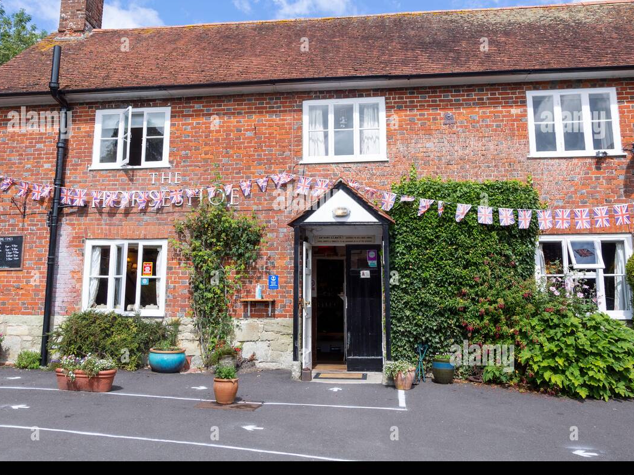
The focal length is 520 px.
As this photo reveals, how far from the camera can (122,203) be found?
431 inches

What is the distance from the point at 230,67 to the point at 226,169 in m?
2.59

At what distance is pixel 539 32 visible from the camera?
12.1 metres

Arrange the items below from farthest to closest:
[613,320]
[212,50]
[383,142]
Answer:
1. [212,50]
2. [383,142]
3. [613,320]

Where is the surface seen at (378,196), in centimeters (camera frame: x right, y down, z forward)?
(122, -83, 1038)

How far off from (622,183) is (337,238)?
18.7ft

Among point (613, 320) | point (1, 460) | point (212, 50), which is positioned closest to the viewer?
point (1, 460)

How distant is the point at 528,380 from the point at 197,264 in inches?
260

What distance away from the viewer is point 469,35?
12301mm

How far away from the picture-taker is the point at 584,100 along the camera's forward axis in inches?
413

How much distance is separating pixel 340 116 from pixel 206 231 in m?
3.77

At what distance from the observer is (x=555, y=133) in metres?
10.5

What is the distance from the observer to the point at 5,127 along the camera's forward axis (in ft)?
38.3

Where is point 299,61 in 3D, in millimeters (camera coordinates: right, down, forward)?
(-401, -4032, 11745)

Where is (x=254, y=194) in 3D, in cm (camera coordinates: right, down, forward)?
(-132, -91, 1086)

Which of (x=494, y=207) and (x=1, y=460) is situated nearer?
(x=1, y=460)

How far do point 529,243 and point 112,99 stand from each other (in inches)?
368

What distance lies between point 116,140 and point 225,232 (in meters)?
3.42

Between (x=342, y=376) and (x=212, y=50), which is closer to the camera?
(x=342, y=376)

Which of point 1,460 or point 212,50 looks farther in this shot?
point 212,50

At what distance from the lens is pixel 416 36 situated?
12568 millimetres

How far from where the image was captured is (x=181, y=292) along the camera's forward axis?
10718 millimetres

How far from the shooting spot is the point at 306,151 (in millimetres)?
10921
